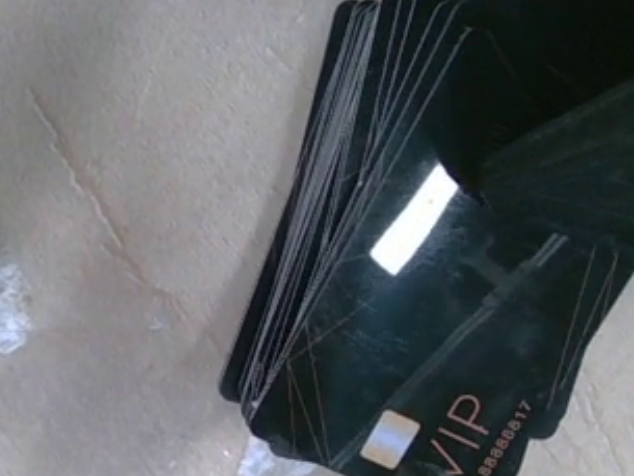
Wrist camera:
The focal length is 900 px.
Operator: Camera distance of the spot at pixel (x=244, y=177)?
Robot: Its depth is about 185 mm.
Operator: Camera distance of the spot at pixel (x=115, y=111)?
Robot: Its depth is about 177 mm.
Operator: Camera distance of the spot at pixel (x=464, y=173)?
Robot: Its depth is about 169 mm.
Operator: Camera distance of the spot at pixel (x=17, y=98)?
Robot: Its depth is about 172 mm.
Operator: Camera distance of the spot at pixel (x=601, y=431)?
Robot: Its depth is about 217 mm.
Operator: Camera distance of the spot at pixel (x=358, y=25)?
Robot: Its depth is about 177 mm.
